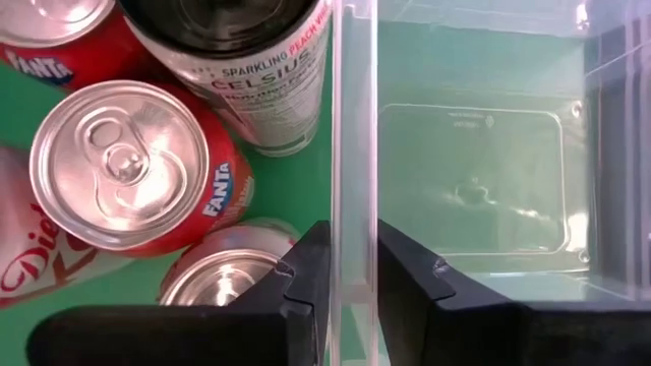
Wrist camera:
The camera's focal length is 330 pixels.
**Question:** In the image from the wrist camera, what shift lines the gripper up on the red Fanta can at pixel x=123, y=168?
**Answer:** 6.9 cm to the left and 2.6 cm up in the gripper's own frame.

